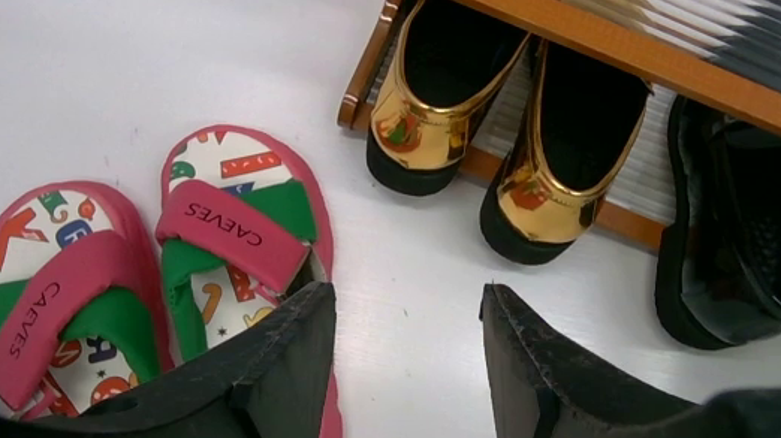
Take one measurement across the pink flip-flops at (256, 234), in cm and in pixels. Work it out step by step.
Actual size ≈ 11.4 cm
Edge pixels: (162, 248), (330, 224)
Apparent size = √((330 − 162)² + (248 − 224)²) = 170 px
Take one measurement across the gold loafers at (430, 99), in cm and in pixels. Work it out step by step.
Actual size ≈ 6.5 cm
Edge pixels: (384, 80), (482, 120)
Apparent size = √((482 − 384)² + (120 − 80)²) = 106 px
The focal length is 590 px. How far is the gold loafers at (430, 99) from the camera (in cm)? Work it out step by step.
Distance = focal length × actual size / apparent size = 590 × 6.5 / 106 = 36.2 cm
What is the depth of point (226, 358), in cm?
9.4
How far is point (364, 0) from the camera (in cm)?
48.3
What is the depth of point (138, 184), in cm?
42.5
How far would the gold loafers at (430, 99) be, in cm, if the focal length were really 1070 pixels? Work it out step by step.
Distance = focal length × actual size / apparent size = 1070 × 6.5 / 106 = 65.6 cm
